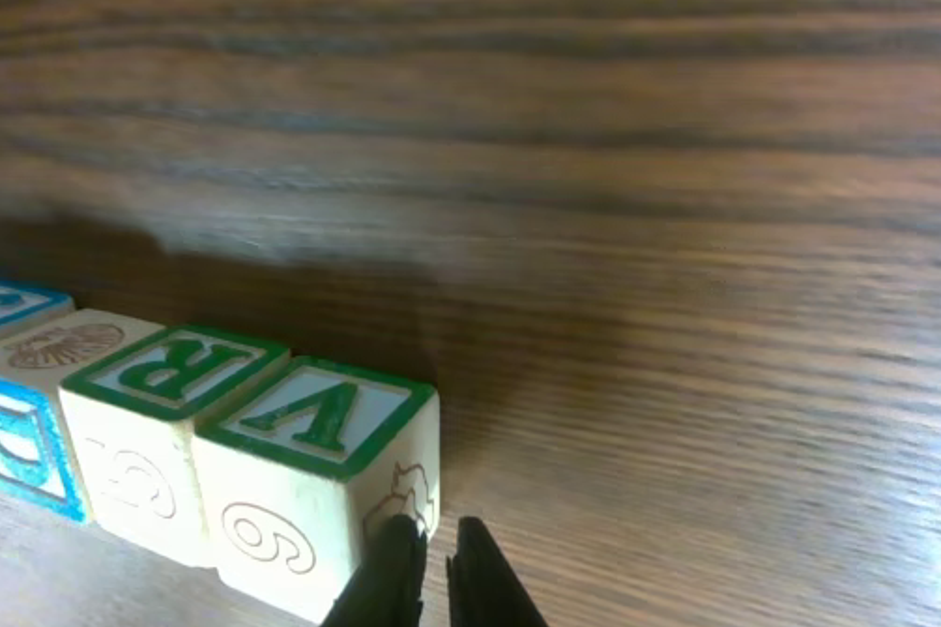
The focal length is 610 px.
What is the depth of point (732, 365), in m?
0.09
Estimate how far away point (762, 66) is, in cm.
7.1
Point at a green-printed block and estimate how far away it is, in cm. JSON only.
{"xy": [322, 412], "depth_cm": 9.8}
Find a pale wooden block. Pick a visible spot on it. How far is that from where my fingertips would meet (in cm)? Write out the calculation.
Where the fingertips would meet: at (431, 546), depth: about 9.5 cm
Pale wooden block: at (8, 375), depth: about 10.8 cm
Forward = object depth - fingertip depth = 10.8 - 9.5 = 1.3 cm
Right of the fingertips: about -7.6 cm
Down from the fingertips: about -2.6 cm
Straight-line distance = sqrt(forward^2 + right^2 + down^2) = sqrt(1.3^2 + (-7.6)^2 + (-2.6)^2) = 8.1 cm
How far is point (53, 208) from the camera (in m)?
0.13
